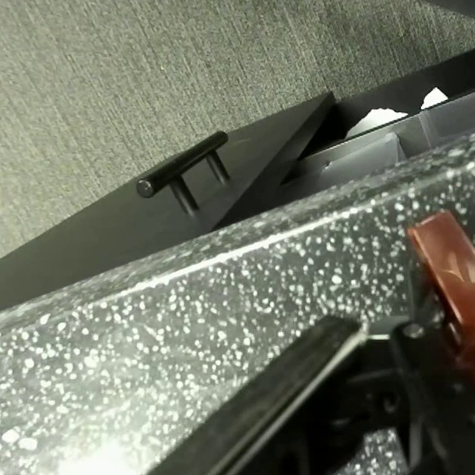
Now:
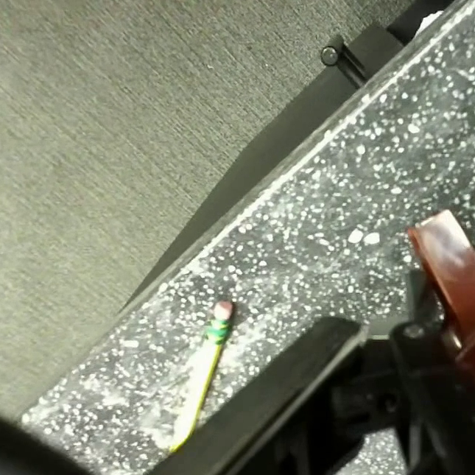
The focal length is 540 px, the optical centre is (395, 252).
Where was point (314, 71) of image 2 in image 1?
[265, 111]
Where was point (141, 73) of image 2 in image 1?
[91, 48]
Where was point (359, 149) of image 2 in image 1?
[20, 360]
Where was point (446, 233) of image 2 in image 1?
moved
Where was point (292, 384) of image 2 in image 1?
on the gripper
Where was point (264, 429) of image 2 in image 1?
on the gripper
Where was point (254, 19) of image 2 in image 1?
[222, 41]
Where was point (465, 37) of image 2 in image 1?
[149, 301]
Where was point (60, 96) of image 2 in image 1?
out of view
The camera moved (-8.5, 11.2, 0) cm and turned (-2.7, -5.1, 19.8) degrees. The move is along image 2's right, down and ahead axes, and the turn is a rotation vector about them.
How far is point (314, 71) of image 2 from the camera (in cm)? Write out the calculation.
Match in image 1: (265, 111)
Lens distortion: small
With the camera's turn undone = (265, 111) rotated by (2.7, 5.1, -19.8) degrees = (269, 131)
Shift in y = 131 - 71 = 60 px
Pixels from centre = 131 - 252 = -121 px
Depth = (focal length * move down - pixels from centre * move ahead) / shift = (540 * 11.2 - (-121) * 0) / 60 = (6048 - 0) / 60 = 6048 / 60 = 100.8 cm
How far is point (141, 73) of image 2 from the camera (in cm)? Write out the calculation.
Match in image 1: (91, 48)
Lens distortion: small
With the camera's turn undone = (91, 48) rotated by (2.7, 5.1, -19.8) degrees = (95, 134)
Shift in y = 134 - 73 = 61 px
Pixels from centre = 134 - 252 = -118 px
Depth = (focal length * move down - pixels from centre * move ahead) / shift = (540 * 11.2 - (-118) * 0) / 61 = (6048 - 0) / 61 = 6048 / 61 = 99.1 cm
